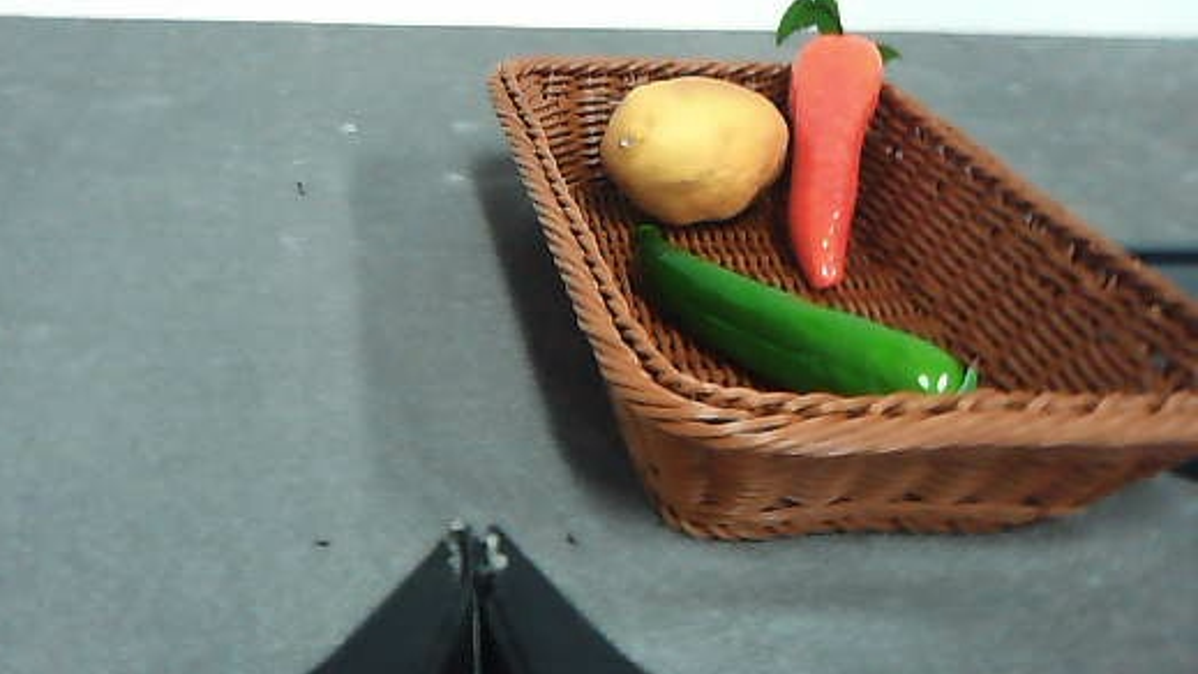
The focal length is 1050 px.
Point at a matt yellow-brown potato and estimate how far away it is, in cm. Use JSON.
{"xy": [695, 146], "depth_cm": 43.7}
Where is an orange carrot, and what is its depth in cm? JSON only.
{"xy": [829, 151], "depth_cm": 45.2}
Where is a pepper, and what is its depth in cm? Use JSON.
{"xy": [788, 326], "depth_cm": 35.2}
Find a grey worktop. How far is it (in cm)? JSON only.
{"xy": [93, 352], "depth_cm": 37.7}
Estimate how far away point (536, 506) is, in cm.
32.6
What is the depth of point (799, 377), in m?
0.349
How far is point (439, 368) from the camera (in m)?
0.386
